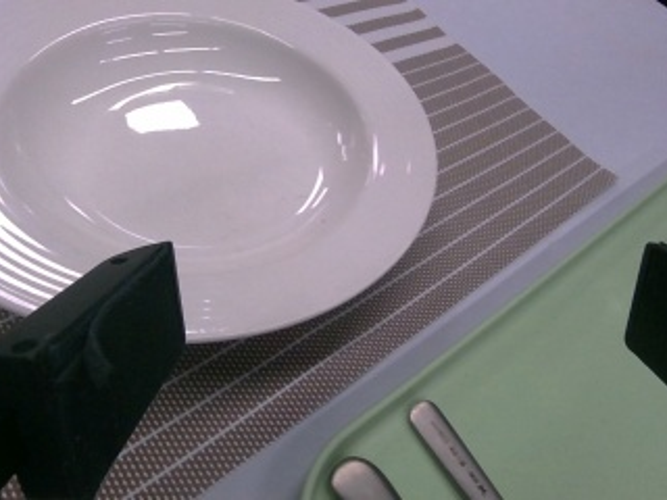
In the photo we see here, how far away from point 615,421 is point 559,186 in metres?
0.140

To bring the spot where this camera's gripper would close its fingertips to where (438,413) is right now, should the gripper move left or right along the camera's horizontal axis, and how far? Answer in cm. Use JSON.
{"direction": "right", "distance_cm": 2.5}

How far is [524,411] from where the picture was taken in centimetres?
18.0

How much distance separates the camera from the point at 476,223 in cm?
23.5

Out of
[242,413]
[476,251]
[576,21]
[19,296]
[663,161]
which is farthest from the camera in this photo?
[576,21]

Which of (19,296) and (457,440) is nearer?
(19,296)

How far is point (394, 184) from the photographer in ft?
0.643

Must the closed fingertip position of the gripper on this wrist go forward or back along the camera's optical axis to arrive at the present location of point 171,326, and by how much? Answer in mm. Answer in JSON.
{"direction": "back", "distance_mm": 27}

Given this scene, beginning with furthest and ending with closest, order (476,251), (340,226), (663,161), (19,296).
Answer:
1. (663,161)
2. (476,251)
3. (340,226)
4. (19,296)

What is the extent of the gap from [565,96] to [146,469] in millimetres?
348

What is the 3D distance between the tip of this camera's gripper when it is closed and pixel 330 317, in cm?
8.2

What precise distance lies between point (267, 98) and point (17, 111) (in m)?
0.111

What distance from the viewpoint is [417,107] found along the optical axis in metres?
0.223

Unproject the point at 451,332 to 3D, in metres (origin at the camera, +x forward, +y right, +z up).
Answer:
(0.197, 0.052, -0.036)

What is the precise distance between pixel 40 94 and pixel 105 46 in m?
0.041

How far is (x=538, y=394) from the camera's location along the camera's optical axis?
0.185 m

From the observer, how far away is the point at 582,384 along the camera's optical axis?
0.192 metres

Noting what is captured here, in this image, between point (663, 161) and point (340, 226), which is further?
point (663, 161)

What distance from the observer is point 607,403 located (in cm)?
18.9

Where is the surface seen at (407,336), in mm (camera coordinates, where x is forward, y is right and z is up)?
(191, 32, -37)

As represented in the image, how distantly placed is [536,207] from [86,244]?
0.734 feet

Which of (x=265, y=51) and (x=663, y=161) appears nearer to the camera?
(x=265, y=51)

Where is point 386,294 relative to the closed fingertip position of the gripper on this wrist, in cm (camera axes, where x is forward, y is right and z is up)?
(8.9, 0.8, -1.4)

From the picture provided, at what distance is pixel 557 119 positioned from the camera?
0.307 m

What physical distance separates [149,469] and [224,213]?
102mm

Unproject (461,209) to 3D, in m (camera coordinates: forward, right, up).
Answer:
(0.239, 0.069, 0.022)

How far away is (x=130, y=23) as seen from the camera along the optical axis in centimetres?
22.4
